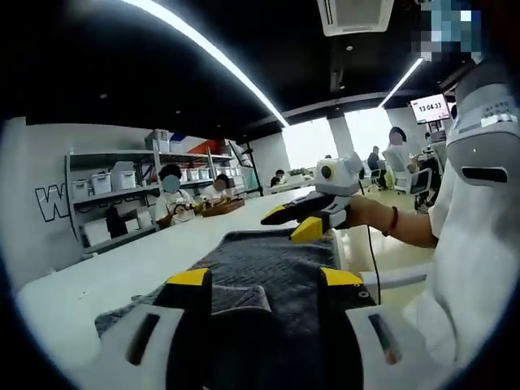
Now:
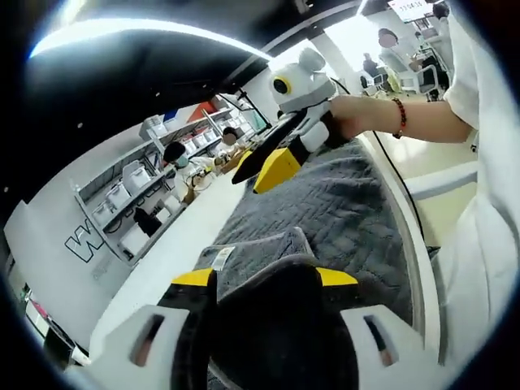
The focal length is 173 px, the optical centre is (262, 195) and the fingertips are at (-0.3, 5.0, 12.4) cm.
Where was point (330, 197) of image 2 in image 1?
[292, 272]
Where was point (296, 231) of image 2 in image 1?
[259, 289]
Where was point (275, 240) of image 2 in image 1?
[239, 290]
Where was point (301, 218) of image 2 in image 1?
[265, 281]
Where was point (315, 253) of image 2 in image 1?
[271, 308]
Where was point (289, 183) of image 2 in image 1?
[261, 250]
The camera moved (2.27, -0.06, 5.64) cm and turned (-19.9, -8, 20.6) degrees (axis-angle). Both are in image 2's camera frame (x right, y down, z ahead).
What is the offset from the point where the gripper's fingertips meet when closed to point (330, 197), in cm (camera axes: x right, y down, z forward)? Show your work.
In image 1: (292, 272)
Lens distortion: small
Without the rotation = (292, 272) rotated by (19.9, 8, -20.6) degrees = (328, 191)
Disparity in y = 191 − 197 = -6 px, too small to triangulate
Depth ≈ 22.6 cm
Right of the camera ≈ 9.3 cm
Down from the camera ≈ 0.2 cm
From the fingertips = (right, down, depth) − fingertips = (9.3, 0.2, 22.6) − (-0.3, 5.0, 12.4) = (9.6, -4.8, 10.2) cm
Between the fingers? no
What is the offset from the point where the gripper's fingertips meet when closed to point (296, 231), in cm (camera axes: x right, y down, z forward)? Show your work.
In image 1: (259, 289)
Lens distortion: too large to triangulate
Depth ≈ 20.1 cm
Right of the camera ≈ 4.0 cm
Down from the camera ≈ 4.4 cm
From the fingertips = (right, down, depth) − fingertips = (4.0, 4.4, 20.1) − (-0.3, 5.0, 12.4) = (4.3, -0.6, 7.7) cm
Between the fingers? no
